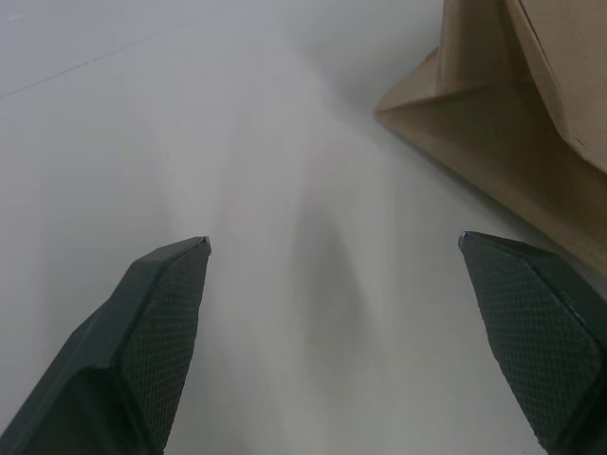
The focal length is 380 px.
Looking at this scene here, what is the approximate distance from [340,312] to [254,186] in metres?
0.071

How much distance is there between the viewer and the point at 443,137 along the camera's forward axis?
0.169 metres

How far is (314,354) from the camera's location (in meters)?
0.137

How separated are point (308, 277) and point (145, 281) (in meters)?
0.090

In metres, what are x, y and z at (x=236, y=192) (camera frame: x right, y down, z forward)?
(-0.031, -0.017, 0.173)

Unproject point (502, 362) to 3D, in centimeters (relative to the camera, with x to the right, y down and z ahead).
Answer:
(4.3, 2.9, 8.0)

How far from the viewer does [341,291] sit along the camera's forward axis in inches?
5.84

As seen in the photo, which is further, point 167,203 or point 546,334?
point 167,203

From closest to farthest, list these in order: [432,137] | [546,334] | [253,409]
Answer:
[546,334], [253,409], [432,137]

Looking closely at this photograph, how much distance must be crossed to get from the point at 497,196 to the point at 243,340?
11.8 cm

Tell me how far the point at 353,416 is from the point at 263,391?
32 millimetres

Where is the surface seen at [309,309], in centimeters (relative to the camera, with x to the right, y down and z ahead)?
(0.2, 3.2, 14.6)

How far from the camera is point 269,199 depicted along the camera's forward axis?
0.171 meters

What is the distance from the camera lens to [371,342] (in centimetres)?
13.7

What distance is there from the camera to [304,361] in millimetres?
136

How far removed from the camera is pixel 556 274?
68 mm

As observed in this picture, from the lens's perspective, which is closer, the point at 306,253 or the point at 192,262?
the point at 192,262

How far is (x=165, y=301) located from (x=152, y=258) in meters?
0.011

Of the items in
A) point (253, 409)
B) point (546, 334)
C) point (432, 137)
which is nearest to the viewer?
point (546, 334)

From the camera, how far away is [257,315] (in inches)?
5.72

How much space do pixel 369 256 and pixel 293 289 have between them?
3.4 centimetres

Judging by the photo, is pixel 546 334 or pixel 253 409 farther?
pixel 253 409

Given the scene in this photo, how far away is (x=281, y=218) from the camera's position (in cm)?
16.6
